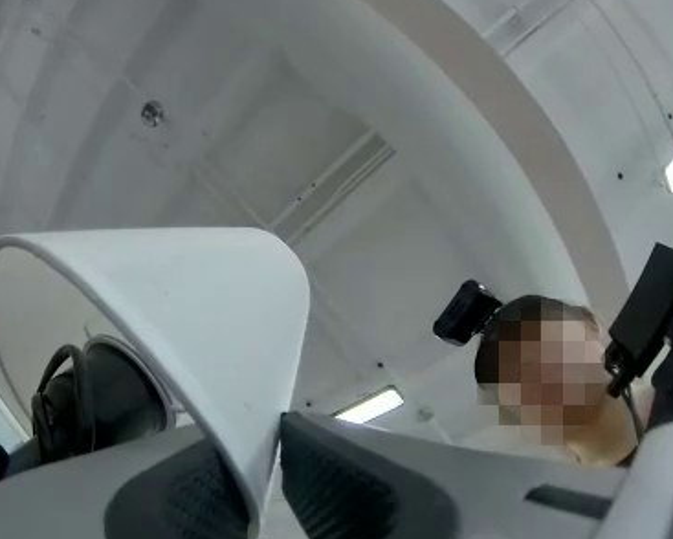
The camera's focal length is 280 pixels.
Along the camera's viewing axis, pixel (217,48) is 1.88 meters out.
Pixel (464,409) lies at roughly 2.13 meters from the camera.
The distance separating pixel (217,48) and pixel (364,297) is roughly 2.48 meters.
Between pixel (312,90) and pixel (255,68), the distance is 0.52 meters.
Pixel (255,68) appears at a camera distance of 1.93 meters.
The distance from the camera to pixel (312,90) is 1.96 meters.
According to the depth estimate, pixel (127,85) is 1.94 meters from the camera.
